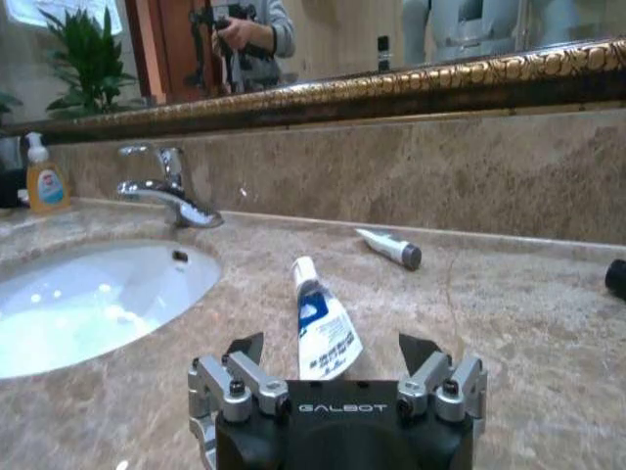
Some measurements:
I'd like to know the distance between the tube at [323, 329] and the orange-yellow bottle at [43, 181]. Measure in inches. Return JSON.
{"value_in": 36.5}

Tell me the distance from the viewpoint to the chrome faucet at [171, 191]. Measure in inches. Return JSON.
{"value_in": 22.9}

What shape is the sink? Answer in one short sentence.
The sink has a rounded, oval shape.

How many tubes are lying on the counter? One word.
Two

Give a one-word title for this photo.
Bathroom

